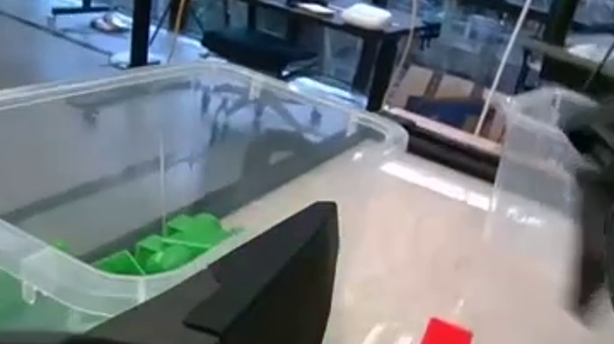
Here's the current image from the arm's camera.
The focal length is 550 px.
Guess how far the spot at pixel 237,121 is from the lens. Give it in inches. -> 17.8 inches
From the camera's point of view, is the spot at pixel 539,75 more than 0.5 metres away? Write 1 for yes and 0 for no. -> 1
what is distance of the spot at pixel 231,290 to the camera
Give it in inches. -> 2.9 inches
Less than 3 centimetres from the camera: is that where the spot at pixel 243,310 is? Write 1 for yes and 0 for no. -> 0
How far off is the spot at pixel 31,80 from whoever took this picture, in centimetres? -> 305.6 centimetres
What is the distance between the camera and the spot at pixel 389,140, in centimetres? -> 36.3 centimetres
